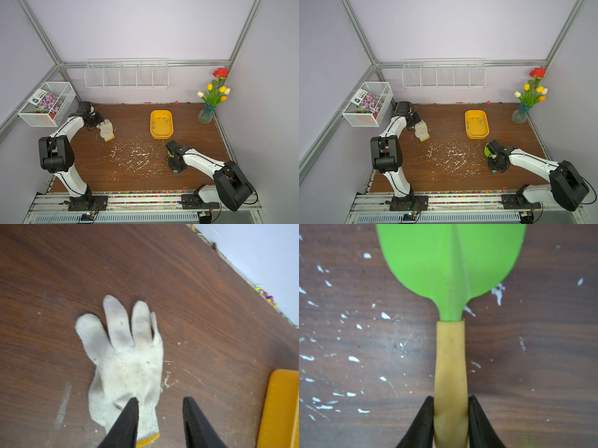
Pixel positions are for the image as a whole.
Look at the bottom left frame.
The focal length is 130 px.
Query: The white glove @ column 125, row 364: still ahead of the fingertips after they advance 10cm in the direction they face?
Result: no
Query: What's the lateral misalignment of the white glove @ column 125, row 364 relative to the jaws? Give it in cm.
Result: left 4.8cm
